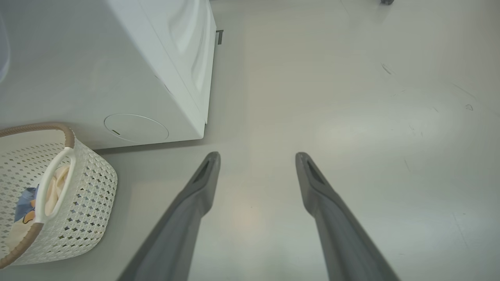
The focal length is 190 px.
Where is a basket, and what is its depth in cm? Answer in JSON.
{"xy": [40, 146], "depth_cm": 37.7}
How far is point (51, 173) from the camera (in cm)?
25.6
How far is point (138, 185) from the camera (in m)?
0.424
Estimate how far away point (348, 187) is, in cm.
35.5
